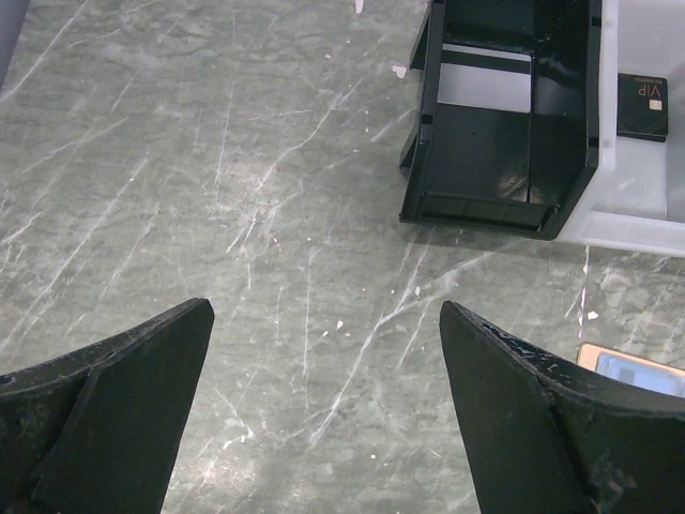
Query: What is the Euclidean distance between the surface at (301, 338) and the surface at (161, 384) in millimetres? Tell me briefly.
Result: Straight line: 211 millimeters.
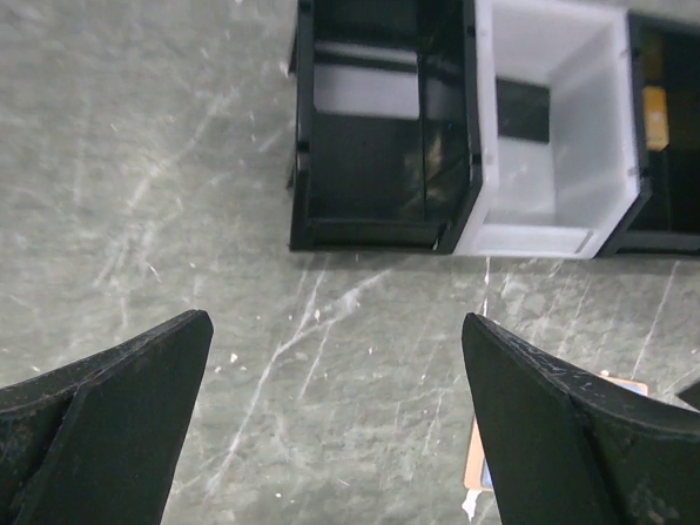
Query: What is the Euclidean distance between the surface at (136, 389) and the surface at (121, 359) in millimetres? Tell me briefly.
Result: Straight line: 8 millimeters.
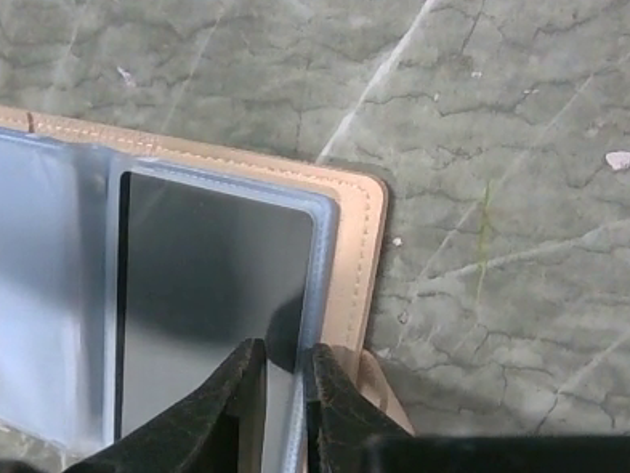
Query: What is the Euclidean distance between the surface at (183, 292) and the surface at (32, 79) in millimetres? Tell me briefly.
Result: Straight line: 72 millimeters.
